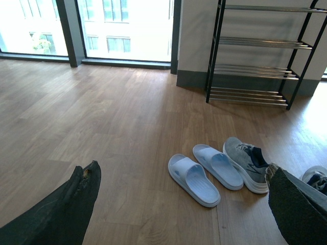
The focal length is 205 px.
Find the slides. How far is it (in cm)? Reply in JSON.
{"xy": [193, 179], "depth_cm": 69.2}
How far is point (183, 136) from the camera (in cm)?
92.7
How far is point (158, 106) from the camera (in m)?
1.175
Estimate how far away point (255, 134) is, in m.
0.946
